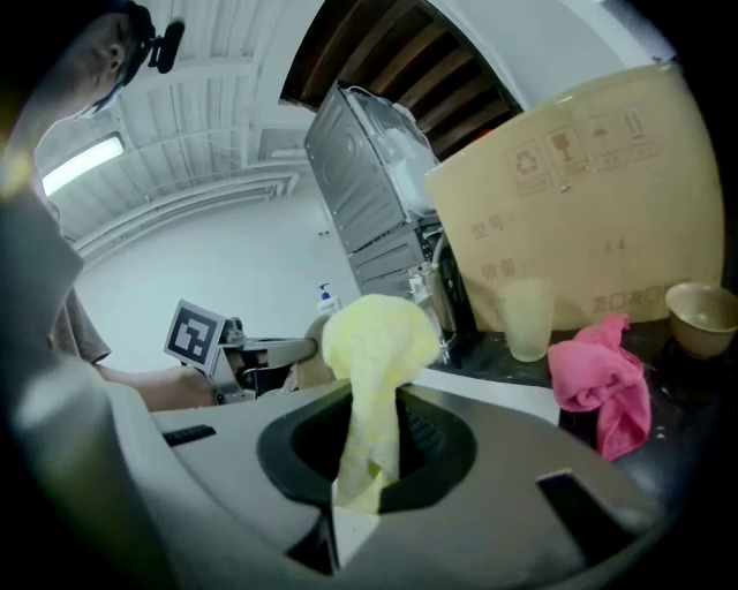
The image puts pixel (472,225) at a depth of 0.255 m.
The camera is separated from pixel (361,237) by 0.829 m.
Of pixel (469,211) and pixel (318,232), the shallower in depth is pixel (469,211).
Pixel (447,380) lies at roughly 0.236 m from the camera.
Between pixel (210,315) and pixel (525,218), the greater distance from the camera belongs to pixel (525,218).
